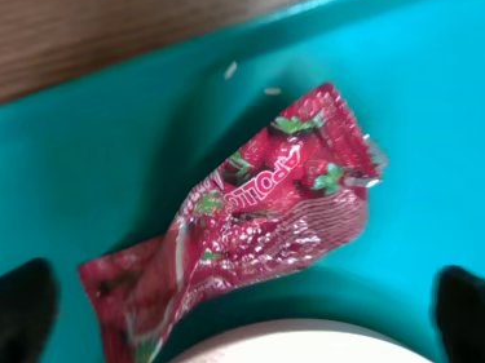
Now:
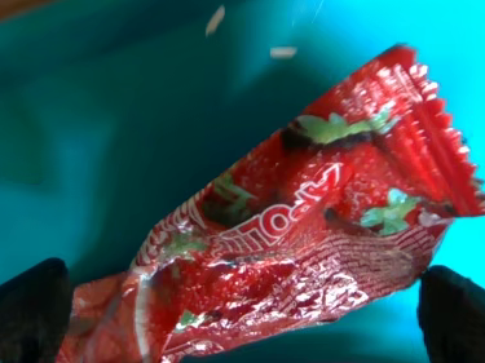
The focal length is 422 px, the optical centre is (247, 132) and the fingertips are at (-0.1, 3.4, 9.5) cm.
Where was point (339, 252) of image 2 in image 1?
[306, 214]
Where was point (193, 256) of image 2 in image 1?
[213, 213]
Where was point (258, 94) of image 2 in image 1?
[253, 117]
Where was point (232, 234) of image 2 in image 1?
[238, 192]
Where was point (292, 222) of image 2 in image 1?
[274, 184]
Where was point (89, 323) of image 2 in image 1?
[136, 274]
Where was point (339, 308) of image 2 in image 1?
[308, 256]
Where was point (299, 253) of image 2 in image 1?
[280, 213]
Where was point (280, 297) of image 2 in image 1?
[268, 245]
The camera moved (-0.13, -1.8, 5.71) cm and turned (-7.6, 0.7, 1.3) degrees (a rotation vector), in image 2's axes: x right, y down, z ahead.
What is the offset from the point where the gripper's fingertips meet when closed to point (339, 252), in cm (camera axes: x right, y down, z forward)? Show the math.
In image 1: (306, 214)
Lens distortion: small
Without the rotation = (306, 214) rotated by (7.6, -0.7, -1.3) degrees = (301, 156)
Shift in y = 156 - 252 = -96 px
Pixels from centre = 156 - 132 = 24 px
Depth = (focal length · move down - pixels from centre · move ahead) / shift = (422 · (-1.8) - 24 · 5.71) / (-96) = (-759.6 - 137.04) / (-96) = -896.64 / (-96) = 9.3 cm
Right of the camera = (x - centre x) · depth / focal length = (339 - 247) · 9.3 / 422 = 2.0 cm
Down from the camera = (y - centre y) · depth / focal length = (252 - 132) · 9.3 / 422 = 2.6 cm
Offset = (right, down, depth) - fingertips = (2.0, 2.6, 9.3) - (-0.1, 3.4, 9.5) = (2.1, -0.8, -0.2) cm
Would closing now pinch that exact spot? maybe
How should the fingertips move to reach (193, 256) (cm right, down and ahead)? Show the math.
In image 1: (213, 213)
Lens distortion: small
Without the rotation = (213, 213) rotated by (7.6, -0.7, -1.3) degrees = (210, 157)
Shift in y = 157 - 256 = -99 px
Pixels from centre = 157 - 132 = 25 px
Depth = (focal length · move down - pixels from centre · move ahead) / shift = (422 · (-1.8) - 25 · 5.71) / (-99) = (-759.6 - 142.75) / (-99) = -902.35 / (-99) = 9.1 cm
Right of the camera = (x - centre x) · depth / focal length = (193 - 247) · 9.1 / 422 = -1.2 cm
Down from the camera = (y - centre y) · depth / focal length = (256 - 132) · 9.1 / 422 = 2.7 cm
Offset = (right, down, depth) - fingertips = (-1.2, 2.7, 9.1) - (-0.1, 3.4, 9.5) = (-1.1, -0.7, -0.4) cm
Would closing now pinch that exact spot? yes
